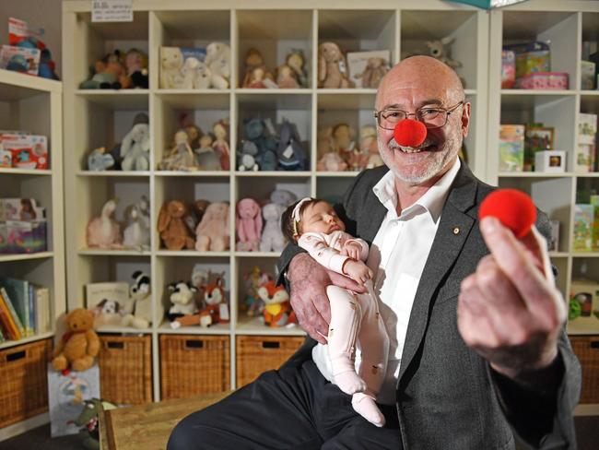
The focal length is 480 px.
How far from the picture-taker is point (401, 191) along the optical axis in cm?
138

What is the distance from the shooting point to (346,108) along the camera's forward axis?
9.00 feet

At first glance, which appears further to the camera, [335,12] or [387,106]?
[335,12]

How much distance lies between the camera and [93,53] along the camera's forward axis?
2604 mm

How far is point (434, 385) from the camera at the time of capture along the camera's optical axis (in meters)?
1.10

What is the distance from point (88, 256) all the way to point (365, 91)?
1680 mm

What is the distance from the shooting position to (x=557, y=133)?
248 cm

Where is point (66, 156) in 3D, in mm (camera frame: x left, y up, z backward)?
(1181, 348, -2441)

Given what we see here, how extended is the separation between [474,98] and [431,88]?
1279 millimetres

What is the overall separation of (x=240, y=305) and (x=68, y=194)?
1.11 metres

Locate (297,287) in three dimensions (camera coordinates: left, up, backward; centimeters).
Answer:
(1, -17, -130)

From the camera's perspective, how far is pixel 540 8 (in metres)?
2.26

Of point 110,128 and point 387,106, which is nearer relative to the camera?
point 387,106

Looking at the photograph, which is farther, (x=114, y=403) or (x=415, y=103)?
(x=114, y=403)

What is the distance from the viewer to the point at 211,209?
2.62 m

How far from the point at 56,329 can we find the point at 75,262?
1.13 feet

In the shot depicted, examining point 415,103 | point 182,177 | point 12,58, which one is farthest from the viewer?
point 182,177

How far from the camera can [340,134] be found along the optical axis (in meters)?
2.65

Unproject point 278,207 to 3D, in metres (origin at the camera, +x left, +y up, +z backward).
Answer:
(0.11, 0.10, -2.59)

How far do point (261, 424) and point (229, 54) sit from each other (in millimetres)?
1888

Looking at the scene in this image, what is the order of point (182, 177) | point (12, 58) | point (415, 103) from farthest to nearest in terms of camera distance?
point (182, 177)
point (12, 58)
point (415, 103)

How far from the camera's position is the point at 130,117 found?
2812mm

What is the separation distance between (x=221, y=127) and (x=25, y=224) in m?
1.09
